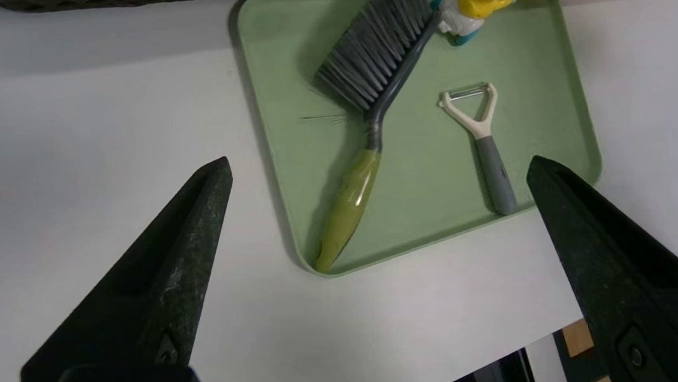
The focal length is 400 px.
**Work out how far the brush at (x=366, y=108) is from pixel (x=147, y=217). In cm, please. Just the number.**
21.2

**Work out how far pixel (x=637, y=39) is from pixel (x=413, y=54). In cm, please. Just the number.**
36.3

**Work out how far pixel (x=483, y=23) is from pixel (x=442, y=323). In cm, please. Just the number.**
31.0

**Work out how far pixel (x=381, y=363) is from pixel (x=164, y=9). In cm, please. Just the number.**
38.0

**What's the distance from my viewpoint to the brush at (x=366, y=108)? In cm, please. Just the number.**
36.8

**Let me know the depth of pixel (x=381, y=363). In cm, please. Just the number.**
38.2

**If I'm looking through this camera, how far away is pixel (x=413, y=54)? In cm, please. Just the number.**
36.7

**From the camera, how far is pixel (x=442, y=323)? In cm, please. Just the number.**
40.3

